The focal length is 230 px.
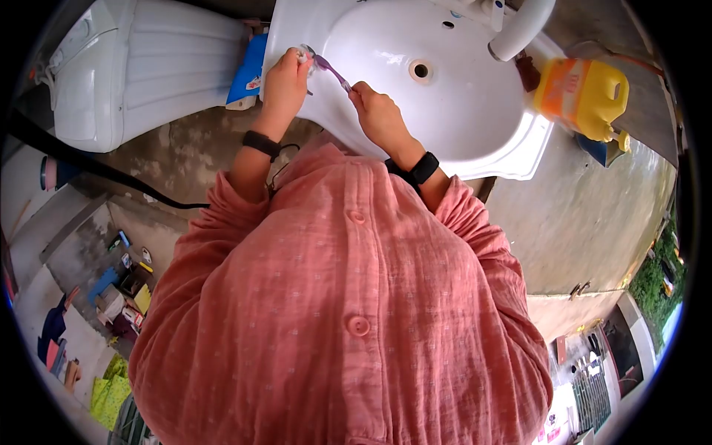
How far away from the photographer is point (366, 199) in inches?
8.70

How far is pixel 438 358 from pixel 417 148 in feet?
0.877

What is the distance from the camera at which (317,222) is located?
0.609 feet

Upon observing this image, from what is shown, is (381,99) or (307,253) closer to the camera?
(307,253)

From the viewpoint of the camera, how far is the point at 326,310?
14.7 centimetres

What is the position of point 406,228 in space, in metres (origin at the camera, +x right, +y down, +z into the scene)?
(0.053, 0.018, 0.198)

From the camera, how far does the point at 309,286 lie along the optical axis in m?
0.154

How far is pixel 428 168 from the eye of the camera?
11.72 inches

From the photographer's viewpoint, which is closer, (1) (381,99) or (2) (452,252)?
(2) (452,252)

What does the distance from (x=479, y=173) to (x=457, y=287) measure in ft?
1.143

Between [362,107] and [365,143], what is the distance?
3.86 inches

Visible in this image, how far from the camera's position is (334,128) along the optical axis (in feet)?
1.291

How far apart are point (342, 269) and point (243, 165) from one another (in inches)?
8.78

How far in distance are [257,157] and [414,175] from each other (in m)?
0.222

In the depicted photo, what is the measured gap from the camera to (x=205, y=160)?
123.4cm

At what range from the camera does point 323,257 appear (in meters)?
0.168

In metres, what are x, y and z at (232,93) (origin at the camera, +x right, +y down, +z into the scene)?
(-0.429, -0.430, 0.695)

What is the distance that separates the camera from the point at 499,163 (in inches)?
15.70

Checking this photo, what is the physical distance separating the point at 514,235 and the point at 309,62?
159.9 centimetres

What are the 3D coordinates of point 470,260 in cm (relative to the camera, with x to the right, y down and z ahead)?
(11.3, 4.8, 18.3)
